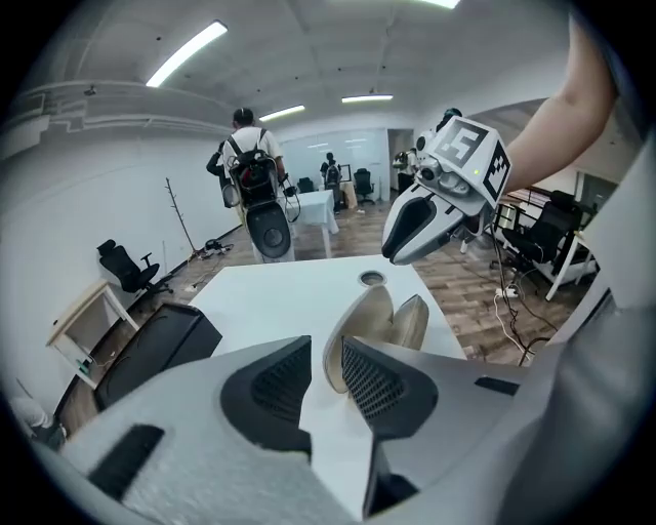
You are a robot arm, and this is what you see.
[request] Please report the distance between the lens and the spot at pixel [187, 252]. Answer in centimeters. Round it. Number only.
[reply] 237
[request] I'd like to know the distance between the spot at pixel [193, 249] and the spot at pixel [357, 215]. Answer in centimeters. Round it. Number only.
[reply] 354
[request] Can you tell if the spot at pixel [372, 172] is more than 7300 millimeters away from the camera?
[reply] nope
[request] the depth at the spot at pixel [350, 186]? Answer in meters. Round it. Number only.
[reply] 3.80
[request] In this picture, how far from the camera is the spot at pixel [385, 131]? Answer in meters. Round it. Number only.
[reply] 3.58
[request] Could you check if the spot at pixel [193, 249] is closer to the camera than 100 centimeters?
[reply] nope
